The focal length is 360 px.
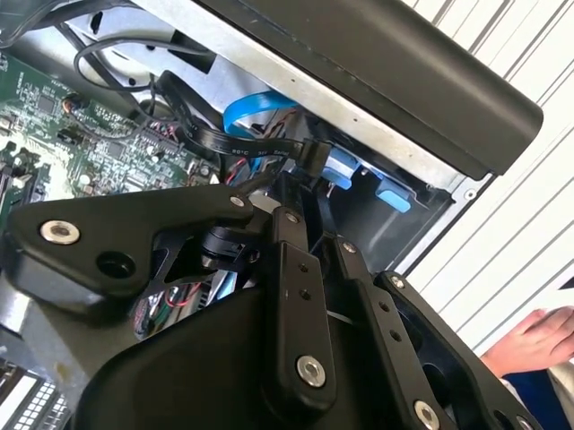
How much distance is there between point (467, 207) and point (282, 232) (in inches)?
3.63

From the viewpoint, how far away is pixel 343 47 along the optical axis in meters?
0.125

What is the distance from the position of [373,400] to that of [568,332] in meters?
0.647

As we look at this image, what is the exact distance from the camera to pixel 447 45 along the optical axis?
5.16 inches

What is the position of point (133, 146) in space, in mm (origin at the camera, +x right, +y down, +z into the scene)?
(-126, -55, 292)

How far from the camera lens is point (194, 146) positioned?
0.294m

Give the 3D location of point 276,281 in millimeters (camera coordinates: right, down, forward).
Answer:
(-2, 17, 86)

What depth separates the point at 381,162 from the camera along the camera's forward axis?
15.7cm

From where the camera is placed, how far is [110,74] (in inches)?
10.87

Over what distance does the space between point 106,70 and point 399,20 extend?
238mm

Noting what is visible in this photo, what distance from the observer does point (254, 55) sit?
126mm

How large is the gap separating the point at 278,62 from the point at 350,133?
3.8 cm

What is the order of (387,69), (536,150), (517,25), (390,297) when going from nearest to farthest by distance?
(390,297)
(387,69)
(517,25)
(536,150)

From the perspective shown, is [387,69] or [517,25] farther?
[517,25]

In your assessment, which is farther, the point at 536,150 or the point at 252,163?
the point at 536,150

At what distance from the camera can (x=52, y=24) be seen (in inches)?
6.46

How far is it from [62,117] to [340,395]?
12.03 inches

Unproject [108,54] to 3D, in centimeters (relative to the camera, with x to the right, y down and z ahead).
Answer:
(-13.7, -12.4, 27.2)

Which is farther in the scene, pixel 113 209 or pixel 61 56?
pixel 61 56

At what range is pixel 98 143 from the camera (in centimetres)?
29.1

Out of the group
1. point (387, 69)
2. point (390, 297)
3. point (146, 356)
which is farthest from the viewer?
point (387, 69)

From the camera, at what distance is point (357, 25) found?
0.122m

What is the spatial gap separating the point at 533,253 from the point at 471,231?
2.98 inches
